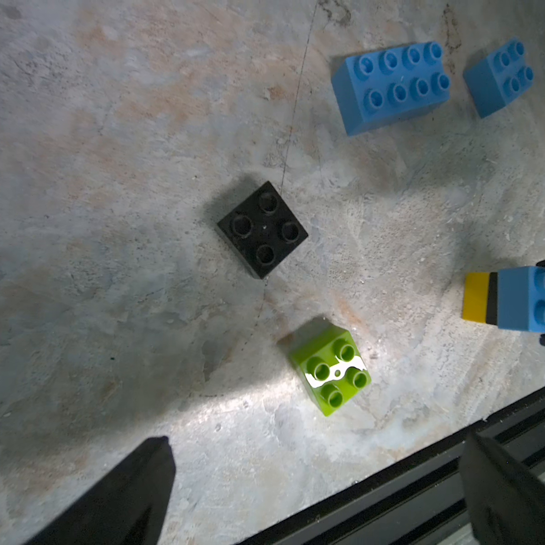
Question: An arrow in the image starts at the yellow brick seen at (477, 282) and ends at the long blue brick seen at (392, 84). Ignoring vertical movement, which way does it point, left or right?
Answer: left

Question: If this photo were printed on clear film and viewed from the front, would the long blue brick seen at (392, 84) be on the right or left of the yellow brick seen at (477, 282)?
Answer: left

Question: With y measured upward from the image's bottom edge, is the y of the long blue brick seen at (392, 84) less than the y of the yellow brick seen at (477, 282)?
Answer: no

